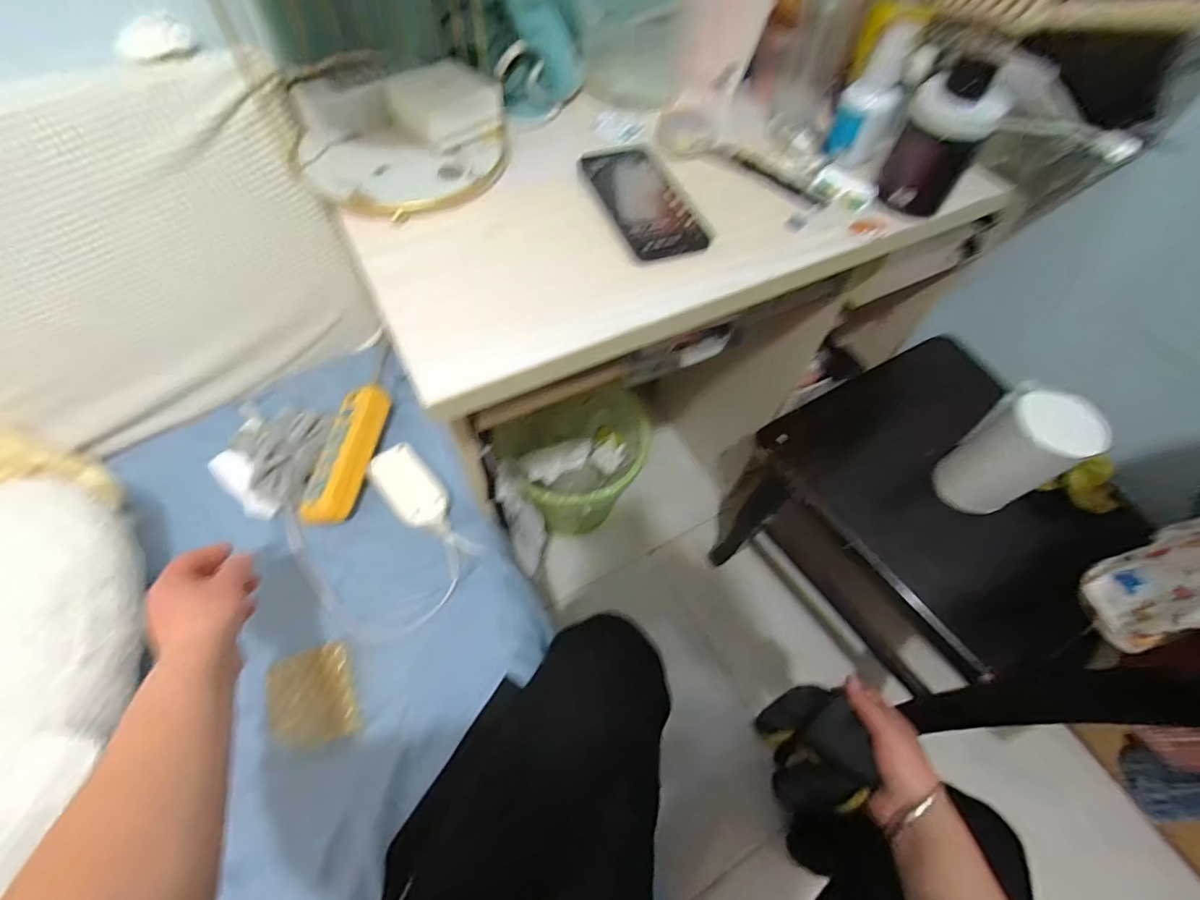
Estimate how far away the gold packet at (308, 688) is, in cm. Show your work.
Opposite edges: (302, 650), (320, 745)
Physical size across the line of sight: about 9.3 cm
Size in pixels = sqrt((320 - 302)^2 + (745 - 650)^2) = 97 px
Focal length: about 520 px
Depth = focal length * physical size / size in pixels = 520 * 9.3 / 97 = 49.9 cm
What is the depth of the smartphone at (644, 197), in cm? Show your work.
Opposite edges: (609, 149), (682, 256)
Physical size across the line of sight: about 11.8 cm
Size in pixels = sqrt((682 - 609)^2 + (256 - 149)^2) = 130 px
Depth = focal length * physical size / size in pixels = 520 * 11.8 / 130 = 47.2 cm
